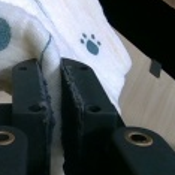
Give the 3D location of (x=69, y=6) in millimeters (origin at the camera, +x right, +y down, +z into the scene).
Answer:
(-11, -46, 185)

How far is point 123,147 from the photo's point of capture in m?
0.069

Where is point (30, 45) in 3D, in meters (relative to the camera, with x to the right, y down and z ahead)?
(-0.017, -0.013, 0.097)

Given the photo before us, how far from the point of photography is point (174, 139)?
1.753ft

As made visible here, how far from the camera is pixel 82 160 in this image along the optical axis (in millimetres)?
80

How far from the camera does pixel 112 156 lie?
71 mm

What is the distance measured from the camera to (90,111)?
80mm

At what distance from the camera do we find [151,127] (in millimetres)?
518

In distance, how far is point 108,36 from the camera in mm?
203

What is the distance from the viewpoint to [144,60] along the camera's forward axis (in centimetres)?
62.7

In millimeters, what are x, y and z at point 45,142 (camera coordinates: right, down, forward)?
(-10, 13, 79)

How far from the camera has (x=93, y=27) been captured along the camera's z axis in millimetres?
195

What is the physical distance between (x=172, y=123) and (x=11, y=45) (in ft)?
1.620
